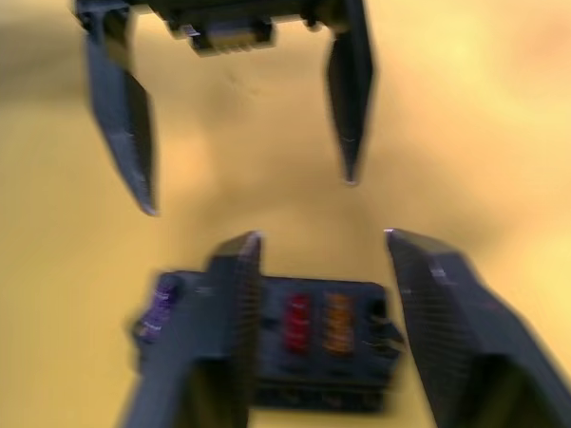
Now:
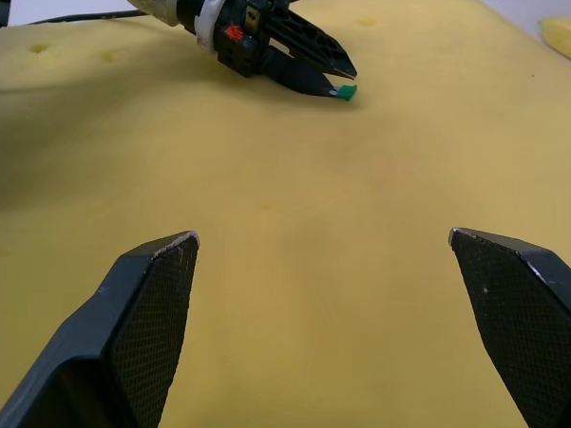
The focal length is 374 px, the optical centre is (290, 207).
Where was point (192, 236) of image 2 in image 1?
on the gripper
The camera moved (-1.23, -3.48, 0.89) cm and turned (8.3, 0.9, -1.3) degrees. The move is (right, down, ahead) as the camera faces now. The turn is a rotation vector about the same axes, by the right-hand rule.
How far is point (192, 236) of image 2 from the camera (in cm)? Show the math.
Match in image 1: it moves with the camera, so can't triangulate
Depth: about 10.2 cm
